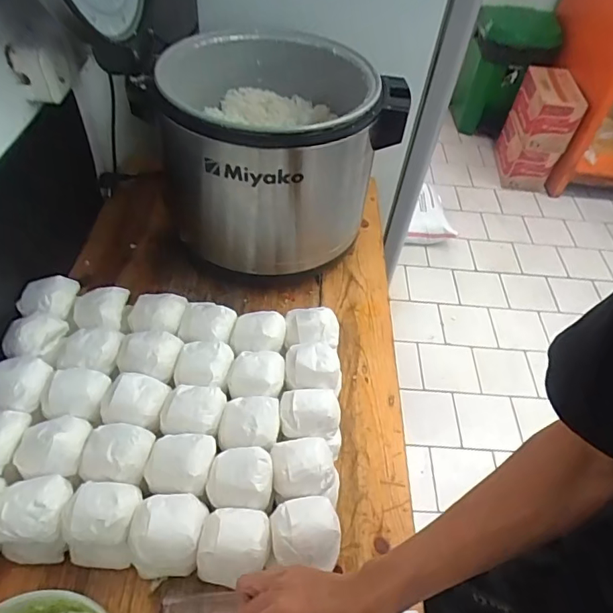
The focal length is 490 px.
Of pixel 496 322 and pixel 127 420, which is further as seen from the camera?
pixel 496 322

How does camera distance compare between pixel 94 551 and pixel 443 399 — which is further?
pixel 443 399

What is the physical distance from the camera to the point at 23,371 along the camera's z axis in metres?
0.636

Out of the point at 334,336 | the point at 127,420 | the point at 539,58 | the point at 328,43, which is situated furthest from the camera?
the point at 539,58

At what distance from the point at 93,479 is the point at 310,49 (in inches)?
30.52

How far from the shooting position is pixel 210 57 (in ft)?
3.005

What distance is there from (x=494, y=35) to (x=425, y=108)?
4.657 ft

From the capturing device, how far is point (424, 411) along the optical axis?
1.537m

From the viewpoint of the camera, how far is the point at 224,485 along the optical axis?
1.920 ft

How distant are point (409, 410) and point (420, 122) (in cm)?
87.5

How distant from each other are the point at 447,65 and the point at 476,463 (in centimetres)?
108.8

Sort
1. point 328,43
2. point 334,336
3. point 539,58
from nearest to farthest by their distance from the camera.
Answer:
point 334,336
point 328,43
point 539,58

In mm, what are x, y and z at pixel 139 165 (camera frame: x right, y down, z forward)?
(-373, -314, 1096)

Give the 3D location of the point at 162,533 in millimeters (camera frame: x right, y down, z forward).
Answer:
(-158, 249, 537)

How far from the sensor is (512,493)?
1.428 feet

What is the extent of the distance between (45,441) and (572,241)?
2.236 meters

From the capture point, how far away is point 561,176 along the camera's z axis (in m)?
2.291

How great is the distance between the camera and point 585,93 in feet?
6.813

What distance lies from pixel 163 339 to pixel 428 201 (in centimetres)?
161.3

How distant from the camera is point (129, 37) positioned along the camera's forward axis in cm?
71.6

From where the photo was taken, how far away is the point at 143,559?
540 mm

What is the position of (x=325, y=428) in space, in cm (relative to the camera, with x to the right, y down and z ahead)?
(2.6, 16.4, 65.7)

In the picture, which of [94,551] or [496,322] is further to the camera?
[496,322]
